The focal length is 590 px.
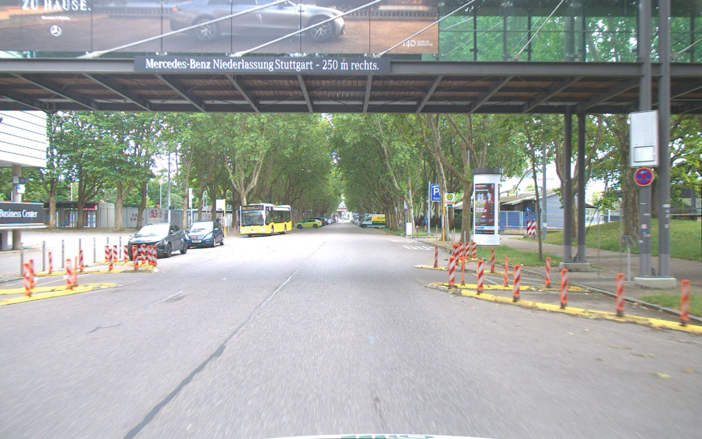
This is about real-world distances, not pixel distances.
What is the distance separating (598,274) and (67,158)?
189ft

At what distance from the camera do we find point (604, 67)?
14086mm

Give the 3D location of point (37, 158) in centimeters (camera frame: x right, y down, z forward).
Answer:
(-1677, -287, 3102)

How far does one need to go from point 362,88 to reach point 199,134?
47.9 meters

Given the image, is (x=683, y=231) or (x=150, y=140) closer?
(x=683, y=231)

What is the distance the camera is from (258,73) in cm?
1383

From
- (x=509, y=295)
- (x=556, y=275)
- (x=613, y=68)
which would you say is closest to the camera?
(x=509, y=295)

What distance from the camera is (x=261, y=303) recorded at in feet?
35.7

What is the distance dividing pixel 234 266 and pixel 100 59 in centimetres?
802

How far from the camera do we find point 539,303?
11044 mm

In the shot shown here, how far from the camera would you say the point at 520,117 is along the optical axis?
21.0 m

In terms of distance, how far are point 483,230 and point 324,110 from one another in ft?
48.4

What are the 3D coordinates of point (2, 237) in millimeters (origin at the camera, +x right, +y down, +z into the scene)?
(-18353, 1046, 30566)

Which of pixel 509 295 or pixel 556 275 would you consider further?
pixel 556 275

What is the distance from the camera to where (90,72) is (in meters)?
13.8

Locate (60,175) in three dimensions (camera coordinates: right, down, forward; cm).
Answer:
(-3015, -397, 6017)

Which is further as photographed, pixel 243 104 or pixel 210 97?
pixel 243 104

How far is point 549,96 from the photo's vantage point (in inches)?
652

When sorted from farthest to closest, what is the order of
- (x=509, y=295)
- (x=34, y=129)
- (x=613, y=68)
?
(x=34, y=129) → (x=613, y=68) → (x=509, y=295)

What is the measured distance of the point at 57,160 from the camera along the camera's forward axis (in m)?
60.6

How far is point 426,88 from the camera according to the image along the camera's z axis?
1649 cm

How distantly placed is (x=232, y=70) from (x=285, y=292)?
515 cm

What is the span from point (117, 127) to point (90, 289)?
54404mm
